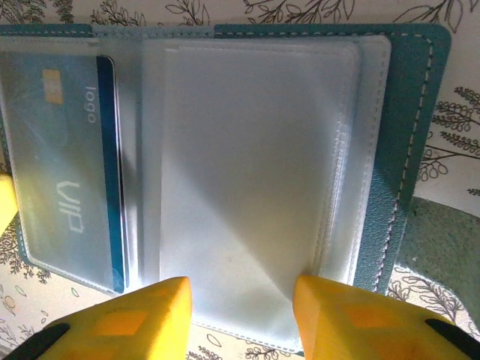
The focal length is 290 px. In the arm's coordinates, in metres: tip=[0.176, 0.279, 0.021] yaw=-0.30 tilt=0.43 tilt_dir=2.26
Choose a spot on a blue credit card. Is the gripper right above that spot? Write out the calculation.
Blue credit card: at (58, 101)
Spot straight below the gripper: (247, 289)
Offset right in the image ≈ -0.066 m
Offset up in the image ≈ 0.061 m
Image right, in the arm's axes = (cos(yaw), sin(yaw)) = (cos(-0.30), sin(-0.30)) = (0.955, -0.296)
Image up, in the arm's axes = (-sin(yaw), cos(yaw)) = (0.296, 0.955)
Move = offset right × image right + offset up × image up = -0.066 × (0.955, -0.296) + 0.061 × (0.296, 0.955) = (-0.045, 0.078) m
New position = tip + move = (0.176, 0.279) + (-0.045, 0.078) = (0.131, 0.357) m
Distance to move = √((-0.045)² + 0.078²) = 0.090 m
Lined up (within 0.02 m)? 0.090 ≥ 0.02, so no
